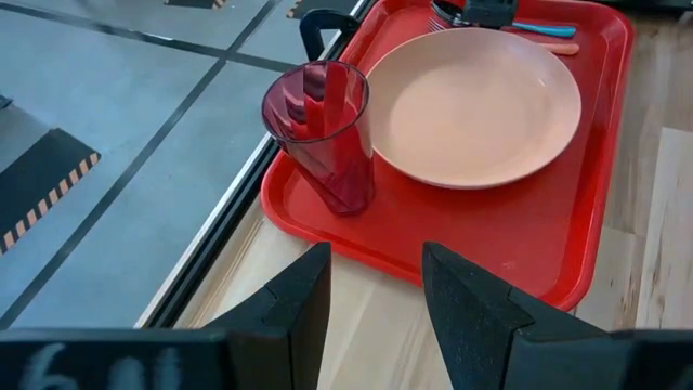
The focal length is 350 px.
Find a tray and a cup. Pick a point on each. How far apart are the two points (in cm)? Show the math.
Tray: at (523, 226), depth ≈ 36.2 cm
Cup: at (316, 98), depth ≈ 32.5 cm
Difference in the image plane ≈ 24.4 cm
Depth difference = 36.2 − 32.5 = 3.7 cm
Distance = √(difference in the image plane² + depth difference²) = √(24.4² + 3.7²) = 24.7 cm
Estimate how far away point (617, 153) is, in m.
0.39
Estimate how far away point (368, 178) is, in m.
0.36
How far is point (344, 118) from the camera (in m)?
0.34
